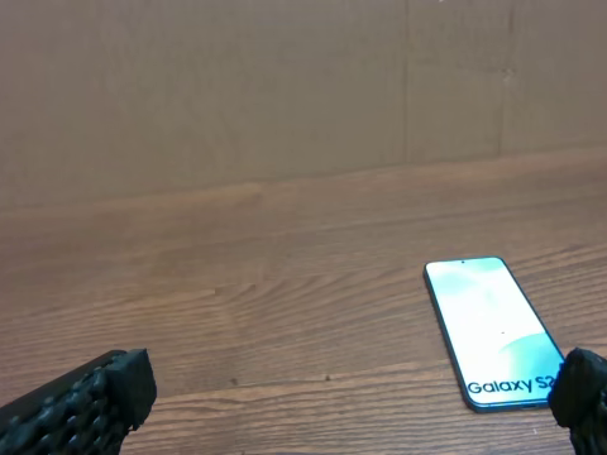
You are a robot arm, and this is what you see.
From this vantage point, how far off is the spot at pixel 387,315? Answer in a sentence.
I'd say 34.1 cm.
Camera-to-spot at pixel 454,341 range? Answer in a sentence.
I'd estimate 29.6 cm.
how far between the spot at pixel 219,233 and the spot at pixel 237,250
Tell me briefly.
Just about 5.1 cm.
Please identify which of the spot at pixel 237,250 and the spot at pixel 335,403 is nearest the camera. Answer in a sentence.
That would be the spot at pixel 335,403.
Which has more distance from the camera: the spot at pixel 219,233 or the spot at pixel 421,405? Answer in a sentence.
The spot at pixel 219,233 is deeper.
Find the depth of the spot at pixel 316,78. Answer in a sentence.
The depth is 55.6 cm.
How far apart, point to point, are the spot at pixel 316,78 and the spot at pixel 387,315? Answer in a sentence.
It's about 35.3 cm.
